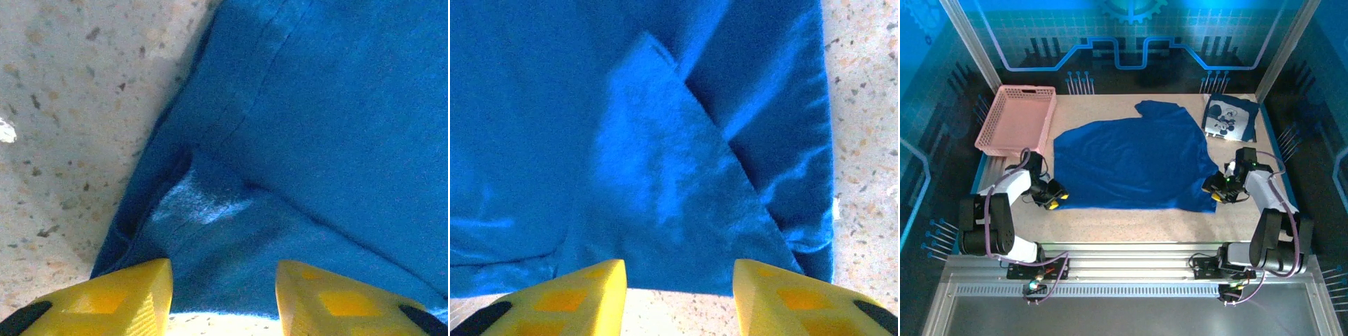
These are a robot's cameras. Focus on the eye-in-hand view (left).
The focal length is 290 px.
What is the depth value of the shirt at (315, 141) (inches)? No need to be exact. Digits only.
4
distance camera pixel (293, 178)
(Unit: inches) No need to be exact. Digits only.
4
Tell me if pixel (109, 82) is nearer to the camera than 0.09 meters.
Yes.
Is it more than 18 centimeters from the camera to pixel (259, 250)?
No.
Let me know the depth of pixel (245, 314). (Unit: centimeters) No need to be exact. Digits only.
13
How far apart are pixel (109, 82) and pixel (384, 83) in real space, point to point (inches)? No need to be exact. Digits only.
3
